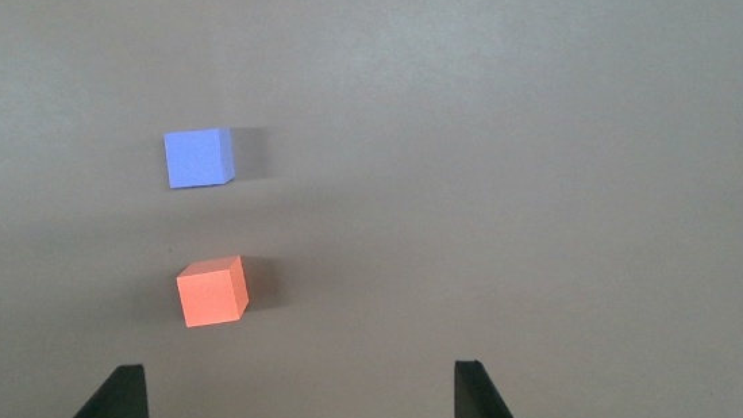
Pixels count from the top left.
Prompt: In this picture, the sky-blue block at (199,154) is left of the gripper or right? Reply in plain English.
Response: In this image, the sky-blue block at (199,154) sits on the gripper's left.

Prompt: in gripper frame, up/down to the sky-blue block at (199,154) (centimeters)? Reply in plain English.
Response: Looking through the wrist camera, the vertical separation between the gripper's forward line and the sky-blue block at (199,154) is 4.0 cm up.

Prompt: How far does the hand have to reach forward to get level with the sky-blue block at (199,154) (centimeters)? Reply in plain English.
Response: Projected onto the approach axis, the distance from the fingertips to the sky-blue block at (199,154) comes to 41.6 cm.

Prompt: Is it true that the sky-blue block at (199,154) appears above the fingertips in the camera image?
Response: Yes.

